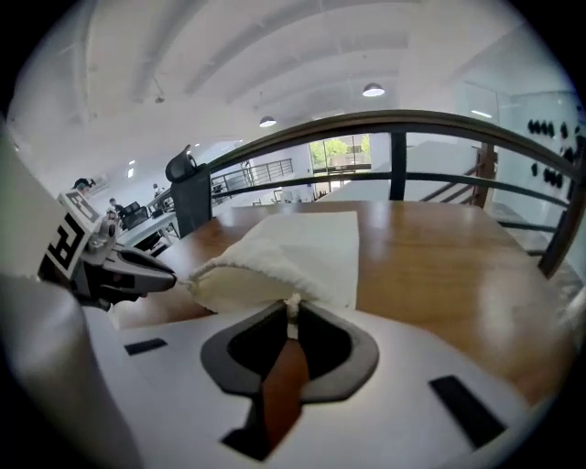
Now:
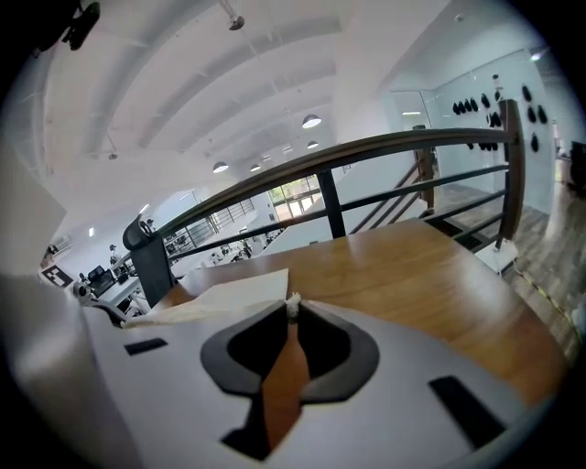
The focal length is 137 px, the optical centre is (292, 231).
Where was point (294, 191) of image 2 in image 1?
[337, 162]
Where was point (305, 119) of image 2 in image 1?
[367, 87]
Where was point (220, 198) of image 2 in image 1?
[280, 136]
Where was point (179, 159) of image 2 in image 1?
[226, 109]
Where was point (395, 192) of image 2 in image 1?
[460, 179]
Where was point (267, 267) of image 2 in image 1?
[325, 210]
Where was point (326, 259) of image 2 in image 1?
[393, 214]
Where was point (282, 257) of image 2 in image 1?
[341, 205]
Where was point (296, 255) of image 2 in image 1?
[357, 205]
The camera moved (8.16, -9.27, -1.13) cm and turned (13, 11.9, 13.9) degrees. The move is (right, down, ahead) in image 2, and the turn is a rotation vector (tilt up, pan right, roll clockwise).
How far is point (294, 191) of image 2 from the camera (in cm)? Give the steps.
In image 1: (337, 162)
Lens distortion: too large to triangulate
Estimated depth ≈ 666.8 cm
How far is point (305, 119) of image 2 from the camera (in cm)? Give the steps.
In image 1: (367, 87)
Lens distortion: too large to triangulate
Estimated depth ≈ 295.6 cm
